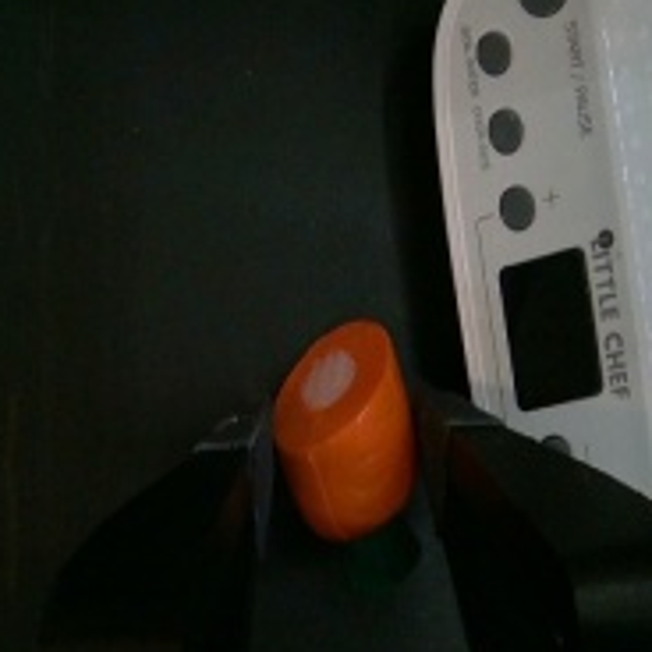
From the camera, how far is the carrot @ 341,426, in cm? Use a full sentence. The carrot @ 341,426 is at a depth of 13.0 centimetres.
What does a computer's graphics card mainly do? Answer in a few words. Renders images for display
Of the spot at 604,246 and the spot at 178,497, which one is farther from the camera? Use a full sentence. Of the spot at 178,497 and the spot at 604,246, the one farther from the camera is the spot at 604,246.
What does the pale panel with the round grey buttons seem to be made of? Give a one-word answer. Plastic
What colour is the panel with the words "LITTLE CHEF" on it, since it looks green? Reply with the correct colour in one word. White
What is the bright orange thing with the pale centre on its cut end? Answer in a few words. A toy carrot piece
